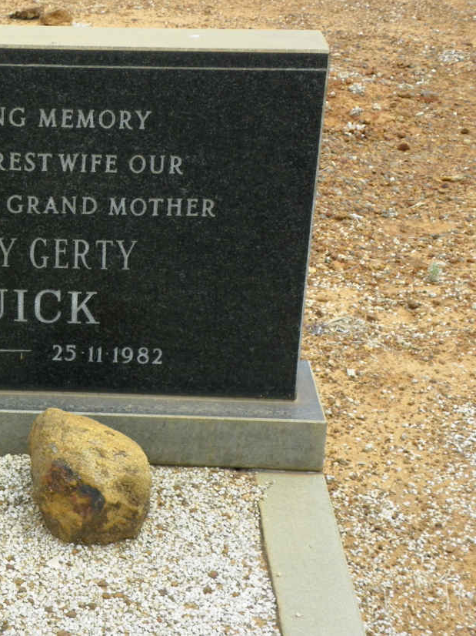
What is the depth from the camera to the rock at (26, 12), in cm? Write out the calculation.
Opposite edges: (8, 15), (43, 12)
Actual size across the view: about 11.5 cm
Size in pixels = sqrt((43 - 8)^2 + (15 - 12)^2) = 35 px
Focal length: about 1600 px
Depth = focal length * actual size / size in pixels = 1600 * 11.5 / 35 = 525.7 cm
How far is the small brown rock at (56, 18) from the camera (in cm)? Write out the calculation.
Opposite edges: (39, 17), (72, 17)
Actual size across the view: about 10.6 cm
Size in pixels = 72 - 39 = 33 px
Depth = focal length * actual size / size in pixels = 1600 * 10.6 / 33 = 513.9 cm
